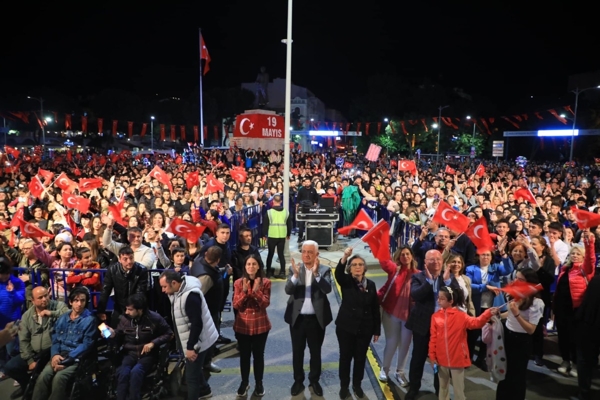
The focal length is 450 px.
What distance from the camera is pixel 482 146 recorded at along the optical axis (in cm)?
5341

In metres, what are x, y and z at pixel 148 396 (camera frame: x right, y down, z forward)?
(-1.71, 2.21, 5.02)

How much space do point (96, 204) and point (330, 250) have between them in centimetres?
594

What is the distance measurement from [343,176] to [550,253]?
11474 millimetres

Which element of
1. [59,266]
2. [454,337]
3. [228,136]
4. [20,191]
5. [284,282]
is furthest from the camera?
[228,136]

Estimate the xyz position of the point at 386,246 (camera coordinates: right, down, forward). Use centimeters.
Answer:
(115, 62, 590)

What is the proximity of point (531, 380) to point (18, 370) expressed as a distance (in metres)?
5.98

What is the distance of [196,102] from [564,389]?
2479 inches

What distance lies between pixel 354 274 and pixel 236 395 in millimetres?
1938

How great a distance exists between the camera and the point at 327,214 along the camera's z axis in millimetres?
11414

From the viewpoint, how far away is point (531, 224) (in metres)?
7.62

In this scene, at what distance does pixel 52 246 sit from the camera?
7.12m

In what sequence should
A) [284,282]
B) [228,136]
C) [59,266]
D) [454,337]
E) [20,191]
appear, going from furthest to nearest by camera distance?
[228,136] > [20,191] > [284,282] > [59,266] > [454,337]

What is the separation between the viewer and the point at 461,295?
15.3ft

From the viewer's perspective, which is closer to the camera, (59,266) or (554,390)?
(554,390)

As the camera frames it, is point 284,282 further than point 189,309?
Yes

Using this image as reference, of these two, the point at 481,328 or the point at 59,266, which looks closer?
the point at 481,328

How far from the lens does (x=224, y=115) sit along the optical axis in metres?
66.2

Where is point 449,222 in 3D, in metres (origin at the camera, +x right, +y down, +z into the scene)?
(2.37, 0.35, 7.10)

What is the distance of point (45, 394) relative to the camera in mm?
4762

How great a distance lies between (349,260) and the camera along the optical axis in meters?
5.00

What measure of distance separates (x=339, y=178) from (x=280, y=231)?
7.67 meters

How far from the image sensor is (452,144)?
54.0 m
